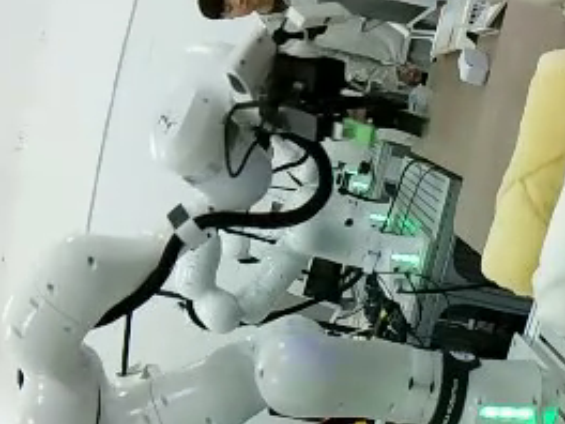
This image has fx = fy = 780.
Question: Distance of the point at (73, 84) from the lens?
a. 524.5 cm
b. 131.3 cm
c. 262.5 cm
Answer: a. 524.5 cm

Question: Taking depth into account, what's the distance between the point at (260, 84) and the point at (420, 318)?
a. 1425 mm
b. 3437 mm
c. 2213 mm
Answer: a. 1425 mm

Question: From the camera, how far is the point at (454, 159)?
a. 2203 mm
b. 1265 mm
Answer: a. 2203 mm

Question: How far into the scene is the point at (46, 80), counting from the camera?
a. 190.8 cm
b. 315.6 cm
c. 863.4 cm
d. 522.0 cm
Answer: d. 522.0 cm

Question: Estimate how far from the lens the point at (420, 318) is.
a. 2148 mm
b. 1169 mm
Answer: a. 2148 mm

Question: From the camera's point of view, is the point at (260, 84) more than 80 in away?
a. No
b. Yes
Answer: a. No

